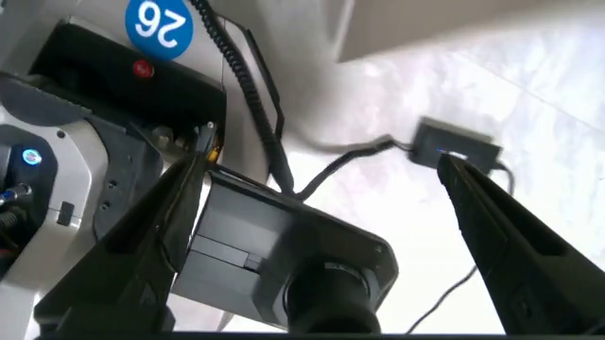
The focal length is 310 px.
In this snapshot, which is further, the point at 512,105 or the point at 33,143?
the point at 512,105

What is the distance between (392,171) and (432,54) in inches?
11.49

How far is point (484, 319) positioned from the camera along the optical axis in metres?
0.967

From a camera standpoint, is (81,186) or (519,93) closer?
(81,186)

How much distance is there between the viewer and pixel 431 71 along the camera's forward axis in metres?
0.729

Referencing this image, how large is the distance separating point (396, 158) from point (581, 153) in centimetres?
50.9

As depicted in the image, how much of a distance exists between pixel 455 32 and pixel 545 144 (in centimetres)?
39.5

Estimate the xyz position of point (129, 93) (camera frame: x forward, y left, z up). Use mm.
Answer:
(473, 266, 116)

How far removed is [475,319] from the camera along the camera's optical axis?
37.97 inches

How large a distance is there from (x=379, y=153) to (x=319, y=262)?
0.484 metres

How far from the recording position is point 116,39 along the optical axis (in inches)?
17.84

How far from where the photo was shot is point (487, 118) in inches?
30.48

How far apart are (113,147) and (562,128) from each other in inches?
39.17

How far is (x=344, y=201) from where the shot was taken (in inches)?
32.01

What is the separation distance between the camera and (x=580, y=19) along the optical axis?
71.6cm

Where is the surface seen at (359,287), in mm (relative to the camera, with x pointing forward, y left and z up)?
(331, -62, -128)

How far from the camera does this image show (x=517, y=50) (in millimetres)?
727

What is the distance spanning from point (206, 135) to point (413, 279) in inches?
28.99

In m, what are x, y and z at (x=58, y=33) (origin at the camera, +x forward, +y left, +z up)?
(0.444, 0.352, 0.195)

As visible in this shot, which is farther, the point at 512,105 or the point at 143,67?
the point at 512,105

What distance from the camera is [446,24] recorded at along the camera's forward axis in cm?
69.1

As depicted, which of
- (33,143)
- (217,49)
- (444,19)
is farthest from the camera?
(444,19)

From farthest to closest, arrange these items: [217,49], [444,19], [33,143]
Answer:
[444,19], [217,49], [33,143]
